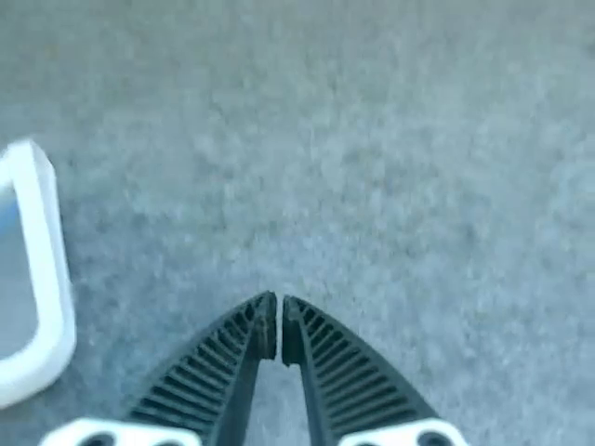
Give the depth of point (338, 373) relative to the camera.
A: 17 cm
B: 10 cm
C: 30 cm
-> B
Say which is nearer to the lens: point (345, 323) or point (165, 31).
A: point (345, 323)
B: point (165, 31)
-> A
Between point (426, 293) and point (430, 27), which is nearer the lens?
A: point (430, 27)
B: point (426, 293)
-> B
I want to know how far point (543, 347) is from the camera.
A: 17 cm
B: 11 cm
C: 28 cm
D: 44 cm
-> A
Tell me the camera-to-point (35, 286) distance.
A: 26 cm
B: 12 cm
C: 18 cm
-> C
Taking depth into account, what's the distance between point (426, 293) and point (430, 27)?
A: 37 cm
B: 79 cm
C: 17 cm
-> C
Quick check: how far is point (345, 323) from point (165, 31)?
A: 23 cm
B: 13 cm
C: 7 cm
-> A
